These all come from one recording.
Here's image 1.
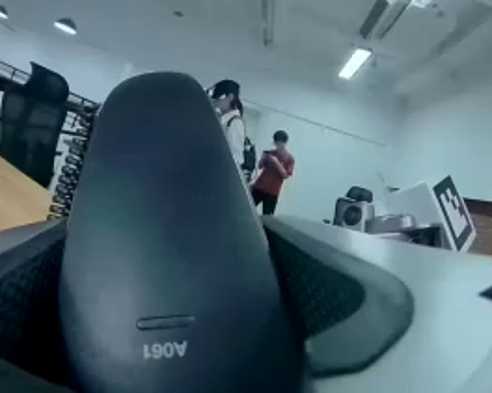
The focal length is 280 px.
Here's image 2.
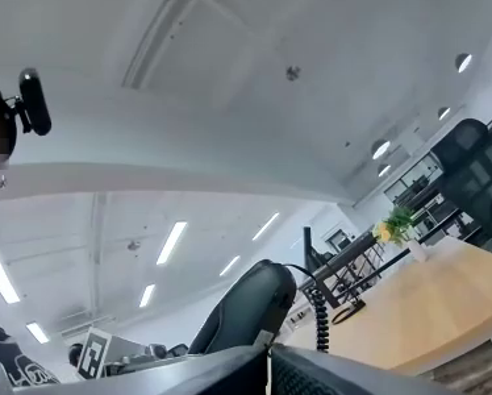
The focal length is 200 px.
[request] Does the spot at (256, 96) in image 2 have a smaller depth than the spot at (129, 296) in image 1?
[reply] nope
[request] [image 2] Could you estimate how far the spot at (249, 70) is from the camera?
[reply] ~2.47 m
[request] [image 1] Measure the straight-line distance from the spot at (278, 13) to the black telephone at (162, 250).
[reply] ~4.62 m
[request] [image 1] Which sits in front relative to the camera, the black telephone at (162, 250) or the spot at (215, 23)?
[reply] the black telephone at (162, 250)
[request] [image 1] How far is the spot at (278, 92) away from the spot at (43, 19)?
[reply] ~5.11 m
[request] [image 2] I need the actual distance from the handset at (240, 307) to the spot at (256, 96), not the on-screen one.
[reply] ~3.05 m
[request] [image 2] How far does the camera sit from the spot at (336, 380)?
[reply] ~0.05 m
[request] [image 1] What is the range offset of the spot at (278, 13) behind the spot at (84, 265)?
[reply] ~3.68 m
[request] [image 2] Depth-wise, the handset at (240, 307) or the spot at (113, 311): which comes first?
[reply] the handset at (240, 307)
